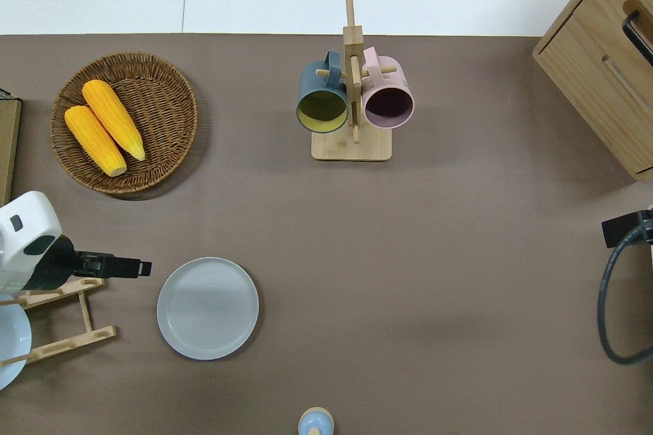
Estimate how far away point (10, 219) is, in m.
0.508
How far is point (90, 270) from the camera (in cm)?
59.5
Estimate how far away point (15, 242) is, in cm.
49.7
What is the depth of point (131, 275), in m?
0.619
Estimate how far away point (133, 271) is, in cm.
62.5
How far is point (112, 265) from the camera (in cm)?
59.6
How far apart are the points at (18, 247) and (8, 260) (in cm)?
1.6
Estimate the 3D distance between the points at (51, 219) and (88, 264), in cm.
10.5
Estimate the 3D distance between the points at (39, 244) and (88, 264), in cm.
9.1
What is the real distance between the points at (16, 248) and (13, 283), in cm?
4.8
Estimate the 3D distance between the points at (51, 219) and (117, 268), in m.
0.117
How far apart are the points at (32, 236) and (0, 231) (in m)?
0.035
